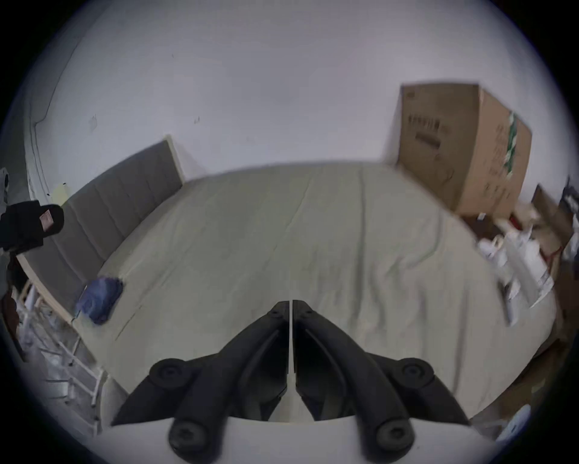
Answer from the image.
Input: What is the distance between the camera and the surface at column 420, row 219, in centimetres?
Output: 46.0 cm
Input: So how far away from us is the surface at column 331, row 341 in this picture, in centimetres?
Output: 6.5 cm
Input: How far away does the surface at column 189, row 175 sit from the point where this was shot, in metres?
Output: 1.112 m
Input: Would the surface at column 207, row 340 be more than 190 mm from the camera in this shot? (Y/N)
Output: Y
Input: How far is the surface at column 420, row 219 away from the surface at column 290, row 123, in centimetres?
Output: 82.2 cm
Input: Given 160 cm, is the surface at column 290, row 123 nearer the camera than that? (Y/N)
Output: Y
